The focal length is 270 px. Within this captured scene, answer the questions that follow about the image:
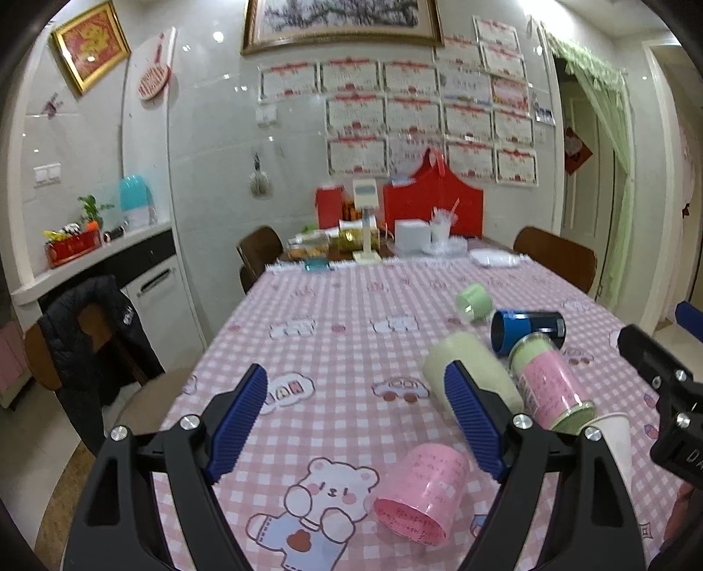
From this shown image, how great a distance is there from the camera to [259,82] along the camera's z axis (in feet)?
3.202

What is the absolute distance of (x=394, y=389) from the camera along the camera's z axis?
31.9 centimetres

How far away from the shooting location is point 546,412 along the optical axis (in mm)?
195

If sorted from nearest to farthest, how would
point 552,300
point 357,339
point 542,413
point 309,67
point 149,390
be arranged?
point 542,413 < point 357,339 < point 552,300 < point 149,390 < point 309,67

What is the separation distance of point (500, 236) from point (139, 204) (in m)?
1.887

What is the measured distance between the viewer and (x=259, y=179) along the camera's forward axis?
1.165 m

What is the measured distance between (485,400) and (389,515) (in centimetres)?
16.5

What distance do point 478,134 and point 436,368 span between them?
1.281 m

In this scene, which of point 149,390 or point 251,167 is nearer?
point 149,390

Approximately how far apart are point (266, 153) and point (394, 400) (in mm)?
1195

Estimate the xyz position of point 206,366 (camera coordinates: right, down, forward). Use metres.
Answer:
(-0.219, 0.120, 0.356)

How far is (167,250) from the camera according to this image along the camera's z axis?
116.7cm

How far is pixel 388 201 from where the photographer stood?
41.97 inches

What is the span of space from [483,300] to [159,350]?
132.9 centimetres

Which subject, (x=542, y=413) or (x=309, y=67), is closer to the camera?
(x=542, y=413)

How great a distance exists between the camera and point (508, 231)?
1.275m

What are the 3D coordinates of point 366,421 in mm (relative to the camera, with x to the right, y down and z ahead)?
(17, 149, 274)

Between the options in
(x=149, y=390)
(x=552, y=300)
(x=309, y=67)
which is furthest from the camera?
(x=309, y=67)

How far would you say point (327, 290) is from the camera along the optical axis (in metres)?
0.610

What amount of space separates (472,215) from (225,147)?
116.9 centimetres

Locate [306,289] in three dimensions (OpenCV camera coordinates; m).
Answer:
(-0.103, 0.008, 0.621)

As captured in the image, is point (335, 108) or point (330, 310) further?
point (335, 108)

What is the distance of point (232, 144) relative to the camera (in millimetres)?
1090
